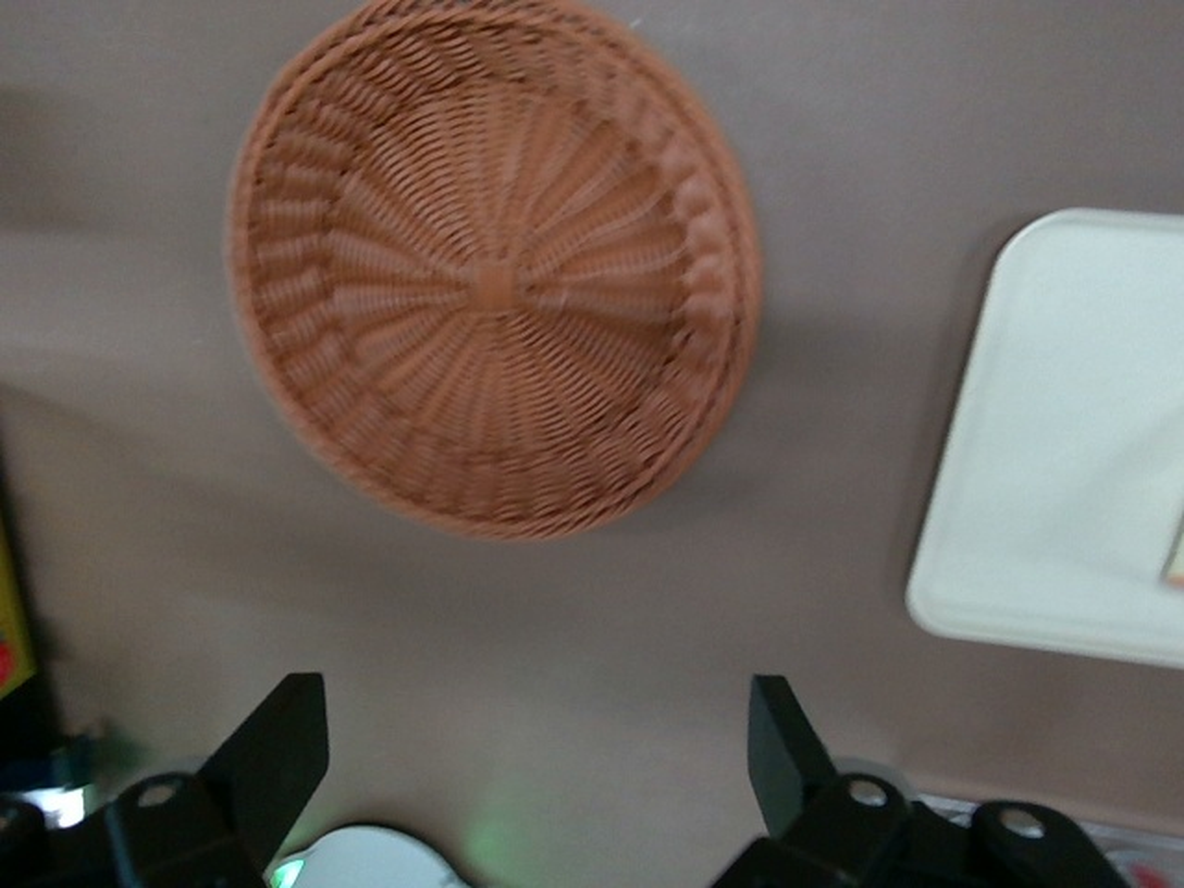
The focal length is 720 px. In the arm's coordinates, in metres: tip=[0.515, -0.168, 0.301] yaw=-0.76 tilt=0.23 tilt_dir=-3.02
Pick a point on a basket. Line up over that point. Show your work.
Basket: pixel (489, 278)
Where the gripper would land: (644, 380)
Offset right in the picture ≈ -0.092 m
Offset up in the picture ≈ 0.060 m
Picture right, in the arm's axes = (cos(yaw), sin(yaw)) = (cos(-0.76), sin(-0.76)) = (0.725, -0.689)
Picture up, in the arm's axes = (-sin(yaw), cos(yaw)) = (0.689, 0.725)
Move = offset right · picture right + offset up · picture up = -0.092 · (0.725, -0.689) + 0.060 · (0.689, 0.725) = (-0.025, 0.107) m
New position = tip + move = (0.515, -0.168) + (-0.025, 0.107) = (0.490, -0.061) m
Distance to move = √((-0.025)² + 0.107²) = 0.110 m
Lined up already (within 0.02 m)? 0.110 ≥ 0.02, so no
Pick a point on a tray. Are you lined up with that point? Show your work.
Tray: pixel (1083, 424)
Where the gripper would land: (644, 380)
Offset right in the picture ≈ 0.257 m
Offset up in the picture ≈ -0.022 m
Picture right, in the arm's axes = (cos(yaw), sin(yaw)) = (cos(-0.76), sin(-0.76)) = (0.725, -0.689)
Picture up, in the arm's axes = (-sin(yaw), cos(yaw)) = (0.689, 0.725)
Move = offset right · picture right + offset up · picture up = 0.257 · (0.725, -0.689) + (-0.022) · (0.689, 0.725) = (0.171, -0.193) m
New position = tip + move = (0.515, -0.168) + (0.171, -0.193) = (0.686, -0.361) m
Distance to move = √(0.171² + (-0.193)²) = 0.258 m
Lined up (within 0.02 m)? 0.258 ≥ 0.02, so no
